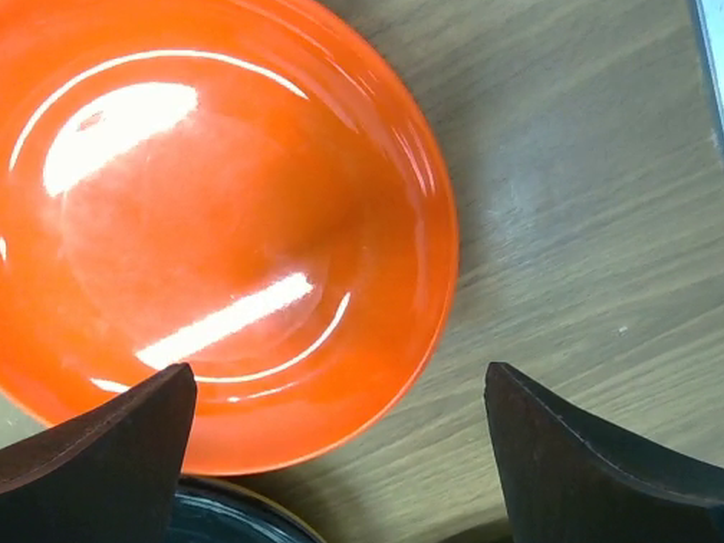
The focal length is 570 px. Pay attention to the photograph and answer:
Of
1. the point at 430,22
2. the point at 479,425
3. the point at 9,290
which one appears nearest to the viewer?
the point at 430,22

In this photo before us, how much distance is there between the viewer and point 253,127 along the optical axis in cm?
15.4

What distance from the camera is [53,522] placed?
0.08 m

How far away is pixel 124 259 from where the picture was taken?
0.17m

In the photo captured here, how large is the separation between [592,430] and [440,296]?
0.230ft

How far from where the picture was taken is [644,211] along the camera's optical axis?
167 millimetres

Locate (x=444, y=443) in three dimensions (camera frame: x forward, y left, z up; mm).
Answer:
(202, -30, -62)

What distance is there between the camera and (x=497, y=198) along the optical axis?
16.6cm

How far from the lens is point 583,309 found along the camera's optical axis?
0.591 ft

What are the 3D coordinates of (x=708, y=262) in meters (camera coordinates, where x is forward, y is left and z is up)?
(0.174, -0.107, 0.003)

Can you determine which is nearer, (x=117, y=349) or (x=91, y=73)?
(x=91, y=73)

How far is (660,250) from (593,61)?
61 mm

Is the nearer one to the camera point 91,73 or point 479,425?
point 91,73

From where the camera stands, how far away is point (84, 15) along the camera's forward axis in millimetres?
137

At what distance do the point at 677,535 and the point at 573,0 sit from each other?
0.13 m

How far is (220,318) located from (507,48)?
11.3cm

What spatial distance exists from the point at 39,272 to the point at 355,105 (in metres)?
0.11

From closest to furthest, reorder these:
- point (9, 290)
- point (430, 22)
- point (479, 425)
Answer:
point (430, 22), point (9, 290), point (479, 425)

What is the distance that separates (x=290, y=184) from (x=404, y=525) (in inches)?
5.60

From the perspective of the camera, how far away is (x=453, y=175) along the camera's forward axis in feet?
0.54

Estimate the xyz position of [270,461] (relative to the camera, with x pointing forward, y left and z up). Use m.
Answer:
(0.183, 0.030, -0.063)

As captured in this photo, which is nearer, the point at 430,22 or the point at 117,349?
the point at 430,22

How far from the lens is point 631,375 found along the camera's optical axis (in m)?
0.19
